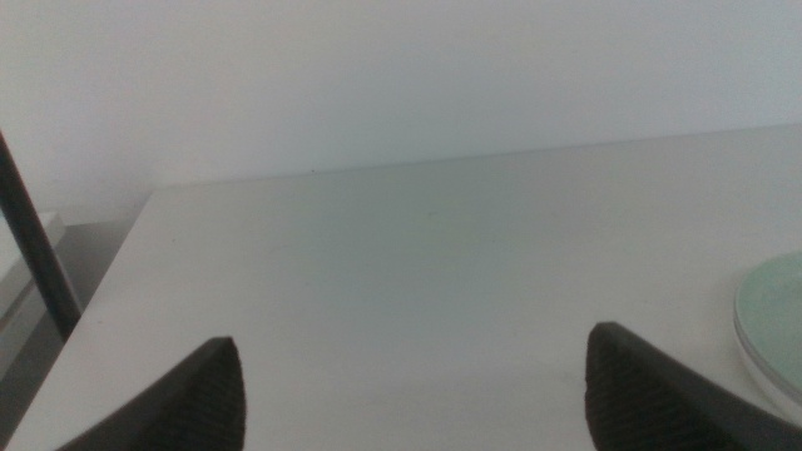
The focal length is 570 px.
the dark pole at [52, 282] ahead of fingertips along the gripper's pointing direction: 0.277 meters
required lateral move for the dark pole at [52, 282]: Left
